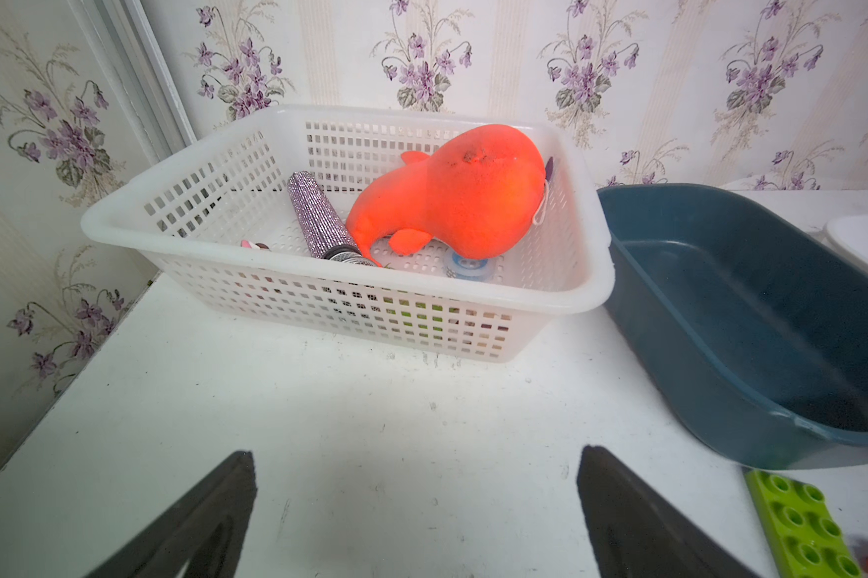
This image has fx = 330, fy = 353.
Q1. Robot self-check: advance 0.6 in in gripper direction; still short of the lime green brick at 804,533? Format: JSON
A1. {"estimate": true}

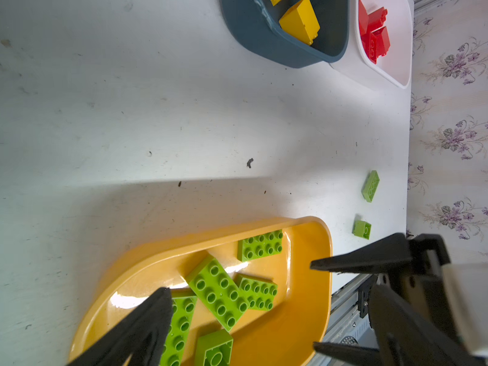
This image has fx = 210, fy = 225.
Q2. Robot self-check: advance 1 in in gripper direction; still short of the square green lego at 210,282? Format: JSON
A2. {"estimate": true}

